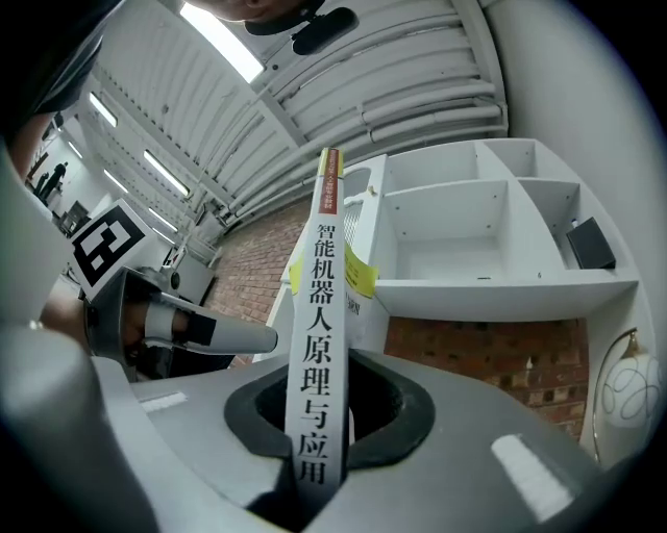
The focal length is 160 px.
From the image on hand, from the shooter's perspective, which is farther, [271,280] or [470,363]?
[271,280]

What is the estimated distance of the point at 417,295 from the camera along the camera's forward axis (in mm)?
316

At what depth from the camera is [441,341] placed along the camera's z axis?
433mm

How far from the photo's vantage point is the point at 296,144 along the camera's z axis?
4.453 feet

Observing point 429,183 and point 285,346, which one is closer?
point 285,346

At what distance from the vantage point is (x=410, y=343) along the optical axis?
48.5 cm

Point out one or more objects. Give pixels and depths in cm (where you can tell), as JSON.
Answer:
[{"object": "book", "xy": [318, 313], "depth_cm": 7.5}, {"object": "shelf", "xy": [500, 293]}]

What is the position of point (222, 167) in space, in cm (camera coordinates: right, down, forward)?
(-185.7, -170.8, 202.9)

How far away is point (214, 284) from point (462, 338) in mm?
2632

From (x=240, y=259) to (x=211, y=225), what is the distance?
2428 mm

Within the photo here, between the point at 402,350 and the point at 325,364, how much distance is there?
1.762ft

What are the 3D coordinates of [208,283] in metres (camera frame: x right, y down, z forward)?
(-1.792, 0.199, 1.912)

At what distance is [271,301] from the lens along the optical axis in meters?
1.026

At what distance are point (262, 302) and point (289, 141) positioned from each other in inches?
62.58

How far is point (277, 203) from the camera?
2022mm

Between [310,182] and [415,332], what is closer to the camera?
[415,332]

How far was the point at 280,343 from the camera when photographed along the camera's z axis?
462mm

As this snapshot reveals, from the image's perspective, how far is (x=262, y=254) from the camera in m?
1.496
